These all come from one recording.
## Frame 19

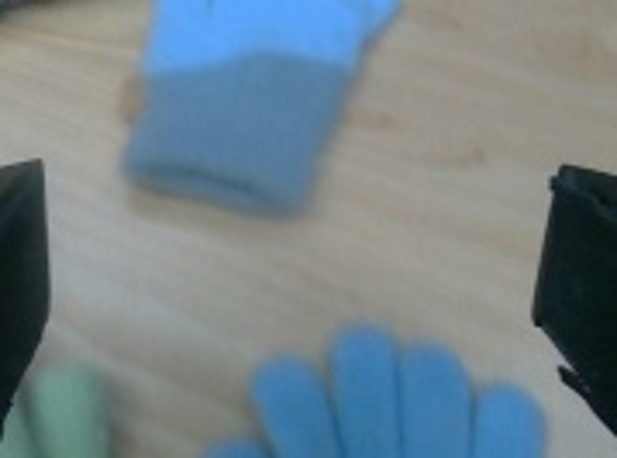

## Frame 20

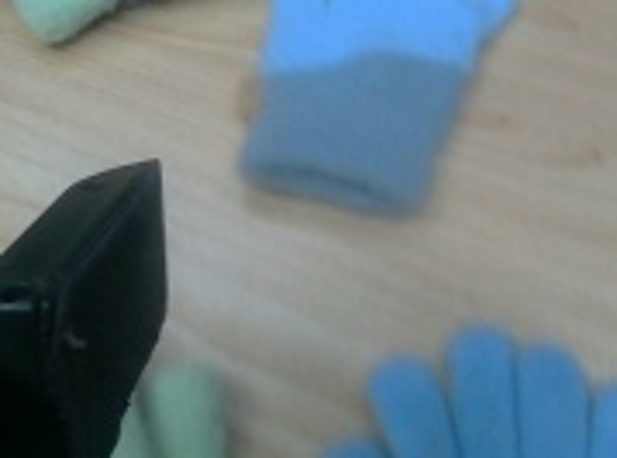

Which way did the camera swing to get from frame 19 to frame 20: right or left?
Left.
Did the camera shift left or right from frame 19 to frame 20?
Left.
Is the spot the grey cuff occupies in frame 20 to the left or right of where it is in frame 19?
Right.
